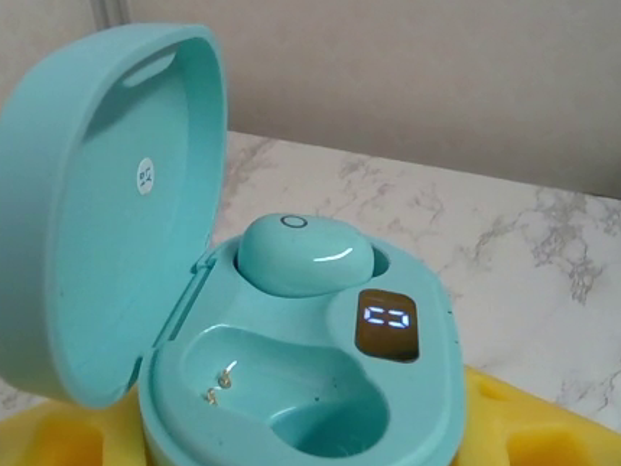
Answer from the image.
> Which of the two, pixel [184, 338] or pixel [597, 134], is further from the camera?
pixel [597, 134]
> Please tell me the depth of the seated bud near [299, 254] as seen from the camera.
approx. 0.082 m
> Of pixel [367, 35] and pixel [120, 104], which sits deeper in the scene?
pixel [367, 35]
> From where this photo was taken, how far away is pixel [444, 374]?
approx. 0.068 m
